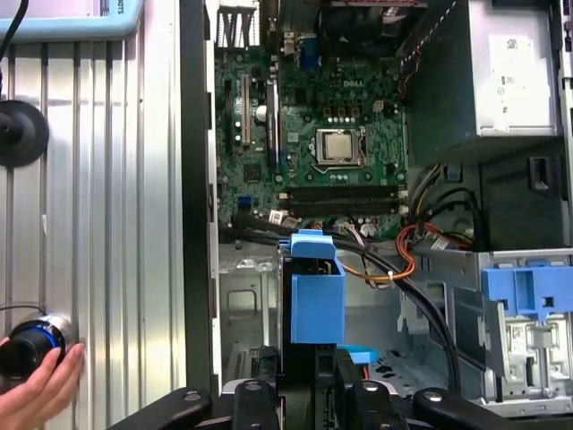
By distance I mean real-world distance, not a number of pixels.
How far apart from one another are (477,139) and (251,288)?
299 millimetres

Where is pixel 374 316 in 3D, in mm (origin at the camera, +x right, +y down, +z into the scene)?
(114, 127, 460)

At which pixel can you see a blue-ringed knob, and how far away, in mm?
[31,342], 389 mm

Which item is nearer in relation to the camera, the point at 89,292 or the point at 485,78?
the point at 485,78

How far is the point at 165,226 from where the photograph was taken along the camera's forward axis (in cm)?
44.4

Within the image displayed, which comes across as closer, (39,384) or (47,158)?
(39,384)

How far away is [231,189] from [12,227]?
0.898ft

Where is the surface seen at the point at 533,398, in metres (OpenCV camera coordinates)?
(0.214, 0.155, 0.304)

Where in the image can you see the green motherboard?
(332, 135)

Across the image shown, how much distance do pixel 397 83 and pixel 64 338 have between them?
522 millimetres

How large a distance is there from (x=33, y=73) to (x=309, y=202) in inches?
15.09

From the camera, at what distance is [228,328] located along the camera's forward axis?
0.441 metres

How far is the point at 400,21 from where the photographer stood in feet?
1.142

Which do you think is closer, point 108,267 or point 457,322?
point 457,322

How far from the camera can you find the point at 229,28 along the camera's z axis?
15.19 inches

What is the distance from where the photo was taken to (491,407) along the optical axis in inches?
11.70

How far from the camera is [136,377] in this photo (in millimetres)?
436

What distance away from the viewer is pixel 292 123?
0.448m

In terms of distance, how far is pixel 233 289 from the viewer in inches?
17.53
